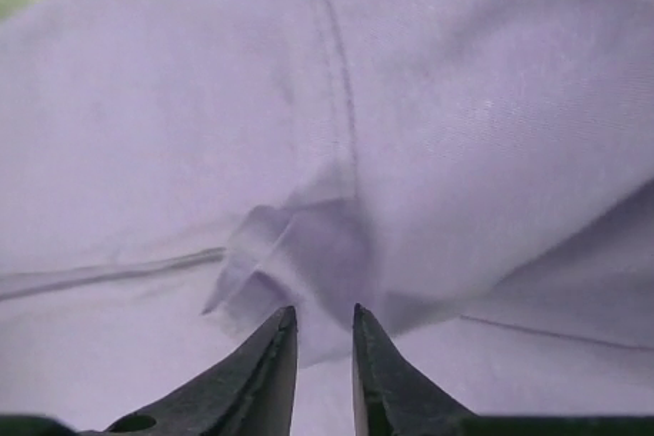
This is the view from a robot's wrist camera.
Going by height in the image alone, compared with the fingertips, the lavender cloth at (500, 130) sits higher.
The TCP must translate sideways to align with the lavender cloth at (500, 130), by 5.0 centimetres to the right.
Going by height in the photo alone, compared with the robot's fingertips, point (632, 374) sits lower.
